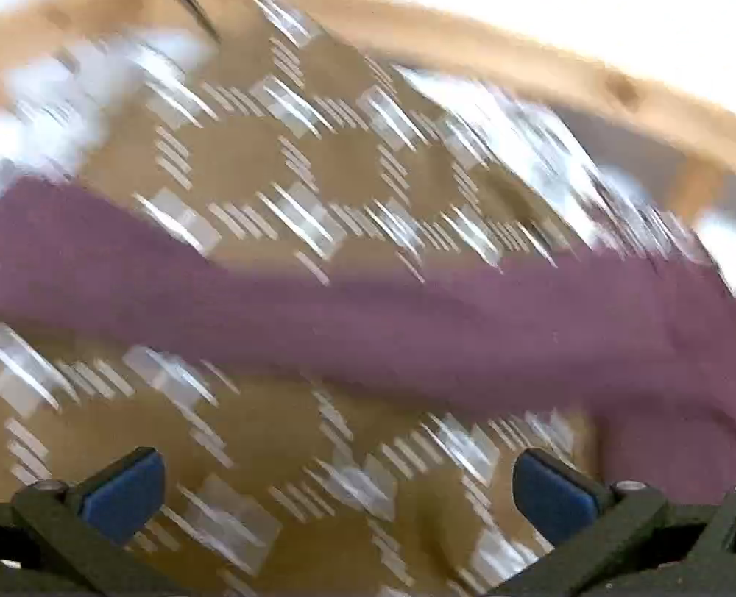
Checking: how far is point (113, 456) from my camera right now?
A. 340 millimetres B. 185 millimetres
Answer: B. 185 millimetres
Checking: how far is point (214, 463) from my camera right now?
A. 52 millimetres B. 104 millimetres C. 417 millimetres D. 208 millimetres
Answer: D. 208 millimetres
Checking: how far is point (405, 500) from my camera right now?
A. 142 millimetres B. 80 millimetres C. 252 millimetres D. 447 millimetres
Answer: C. 252 millimetres
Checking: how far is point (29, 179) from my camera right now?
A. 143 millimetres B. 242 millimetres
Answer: B. 242 millimetres
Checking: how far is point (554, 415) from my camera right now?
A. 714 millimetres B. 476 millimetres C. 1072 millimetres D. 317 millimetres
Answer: D. 317 millimetres
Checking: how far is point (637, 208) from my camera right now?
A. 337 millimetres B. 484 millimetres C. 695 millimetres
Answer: B. 484 millimetres
